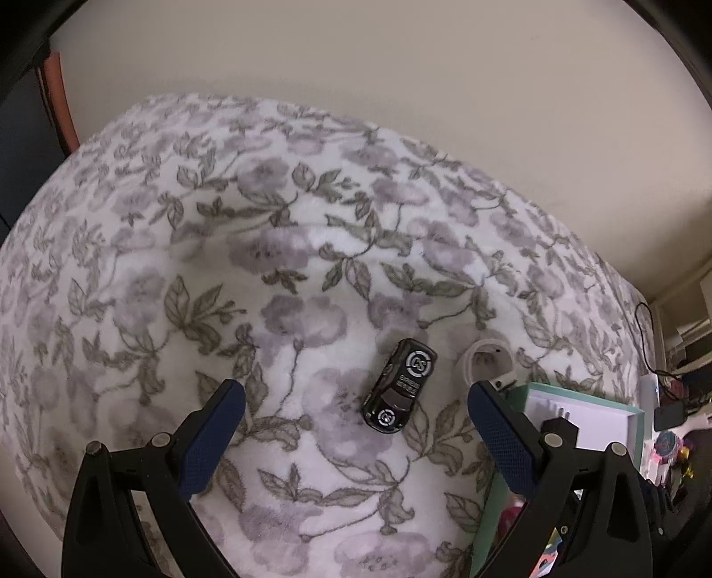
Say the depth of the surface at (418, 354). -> 187mm
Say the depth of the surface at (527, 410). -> 205mm
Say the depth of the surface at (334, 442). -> 176mm
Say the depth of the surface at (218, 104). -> 338mm
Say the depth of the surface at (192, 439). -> 65mm
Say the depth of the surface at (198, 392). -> 171mm
